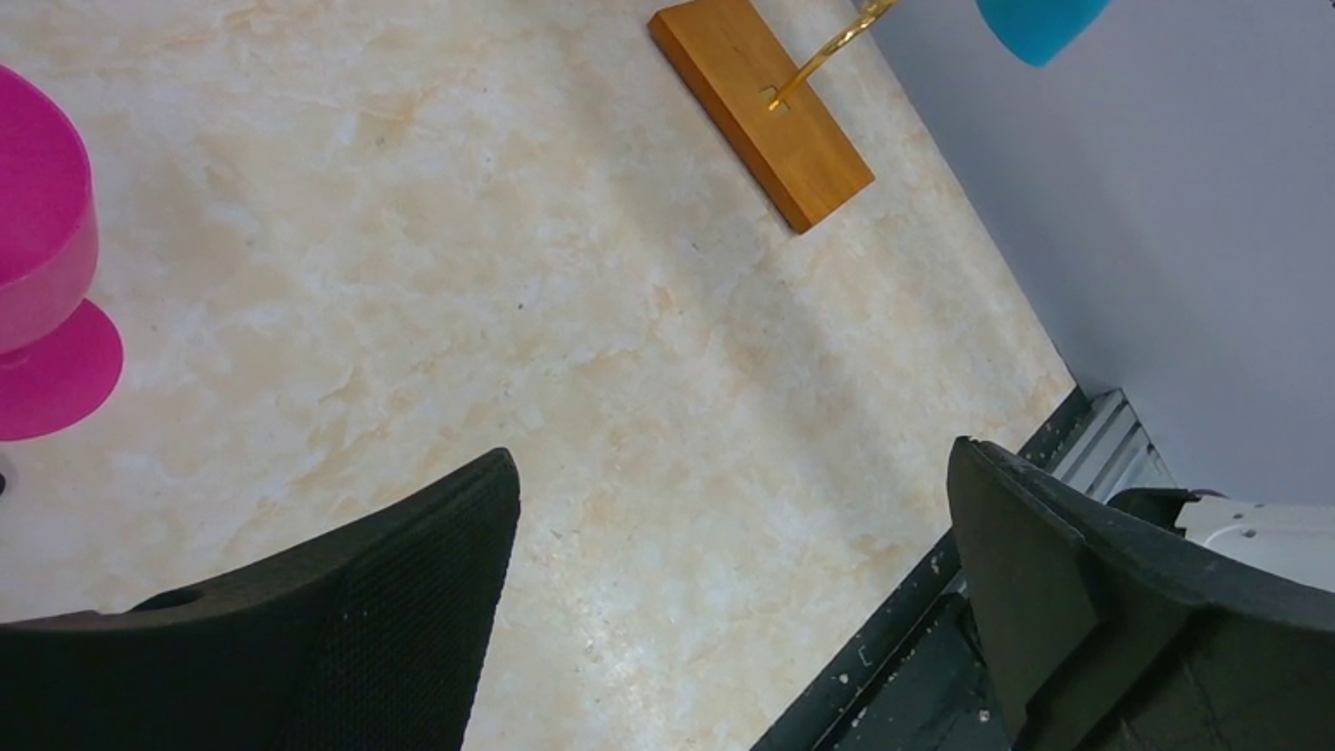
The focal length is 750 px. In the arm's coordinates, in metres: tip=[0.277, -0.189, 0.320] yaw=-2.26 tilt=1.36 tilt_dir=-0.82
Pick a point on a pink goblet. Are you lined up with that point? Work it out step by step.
Pink goblet: at (68, 359)
Where the gripper would land if lowered straight down: (425, 619)
Gap right in the picture: about -0.174 m
Gap up in the picture: about 0.098 m
Picture right, in the arm's axes = (cos(yaw), sin(yaw)) = (cos(-2.26), sin(-2.26)) = (-0.636, -0.772)
Picture up, in the arm's axes = (-sin(yaw), cos(yaw)) = (0.772, -0.636)
Move = gap right * picture right + gap up * picture up = -0.174 * (-0.636, -0.772) + 0.098 * (0.772, -0.636) = (0.186, 0.072) m
Goal = tip + move = (0.277, -0.189) + (0.186, 0.072) = (0.463, -0.117) m
Distance to move = sqrt(0.186^2 + 0.072^2) = 0.199 m
Lined up (within 0.02 m)? 0.199 >= 0.02, so no
